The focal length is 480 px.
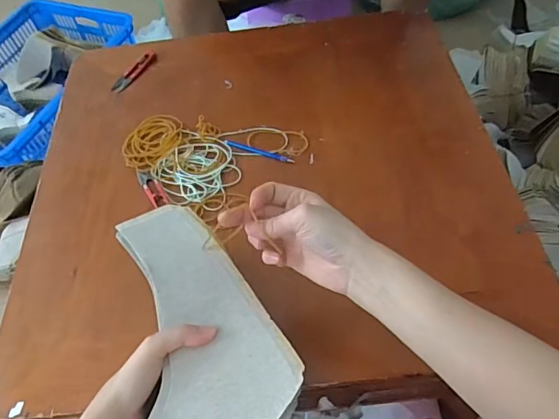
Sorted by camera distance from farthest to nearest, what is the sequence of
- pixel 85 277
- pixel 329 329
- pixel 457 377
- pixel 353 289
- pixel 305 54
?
pixel 305 54 > pixel 85 277 > pixel 329 329 > pixel 353 289 > pixel 457 377

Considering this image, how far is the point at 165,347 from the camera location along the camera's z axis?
38.9 centimetres

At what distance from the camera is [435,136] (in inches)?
24.90

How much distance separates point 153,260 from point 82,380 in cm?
16.3

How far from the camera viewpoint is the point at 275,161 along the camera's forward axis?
2.125 ft

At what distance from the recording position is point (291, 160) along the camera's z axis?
645 mm

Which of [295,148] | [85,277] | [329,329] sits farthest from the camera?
[295,148]

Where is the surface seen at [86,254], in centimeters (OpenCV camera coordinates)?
(-23.9, 5.6, 58.3)

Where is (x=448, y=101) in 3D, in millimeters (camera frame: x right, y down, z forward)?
(237, -152, 673)

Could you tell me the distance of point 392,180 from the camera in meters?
0.601

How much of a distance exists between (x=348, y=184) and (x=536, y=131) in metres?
0.552

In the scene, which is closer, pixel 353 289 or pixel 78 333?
pixel 353 289

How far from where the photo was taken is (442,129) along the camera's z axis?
2.101 feet

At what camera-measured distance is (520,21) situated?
1390 millimetres

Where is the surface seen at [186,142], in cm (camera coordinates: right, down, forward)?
(-13.1, -9.5, 67.3)

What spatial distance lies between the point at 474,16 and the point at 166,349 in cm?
144.4

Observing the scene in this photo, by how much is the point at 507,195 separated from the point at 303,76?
0.352m

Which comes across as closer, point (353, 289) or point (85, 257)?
point (353, 289)

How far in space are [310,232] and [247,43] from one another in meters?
0.523

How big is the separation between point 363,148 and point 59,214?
411 millimetres

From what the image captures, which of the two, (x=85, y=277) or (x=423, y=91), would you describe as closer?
(x=85, y=277)

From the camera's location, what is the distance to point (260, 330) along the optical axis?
0.410m

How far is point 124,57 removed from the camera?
2.626 feet
